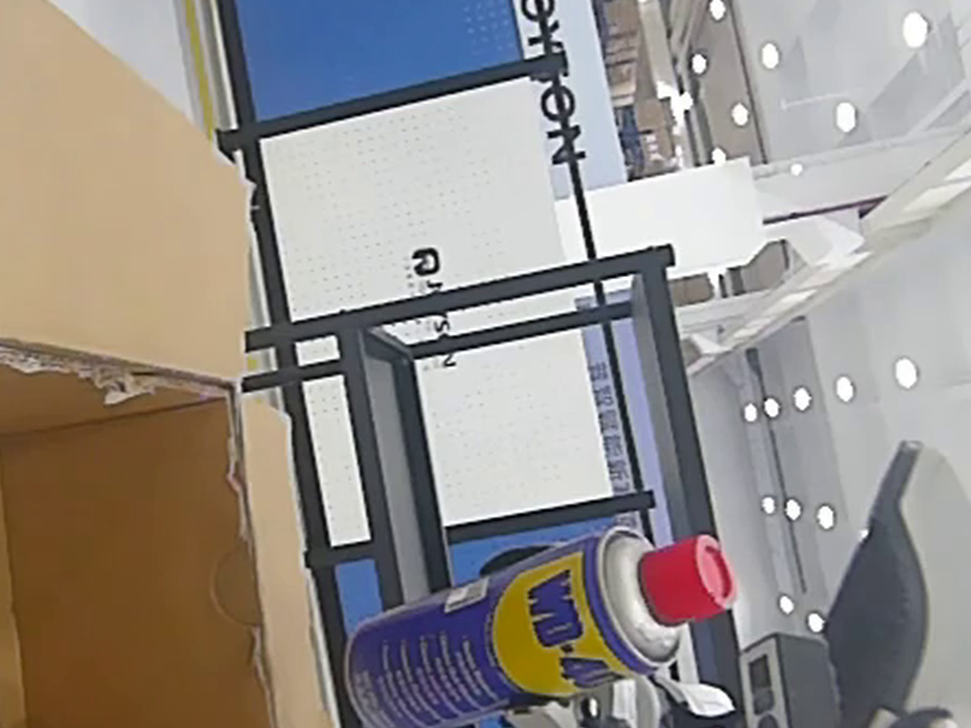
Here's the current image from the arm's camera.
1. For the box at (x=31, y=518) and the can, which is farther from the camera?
box
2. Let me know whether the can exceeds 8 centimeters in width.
No
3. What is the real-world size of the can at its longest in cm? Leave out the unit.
18.9
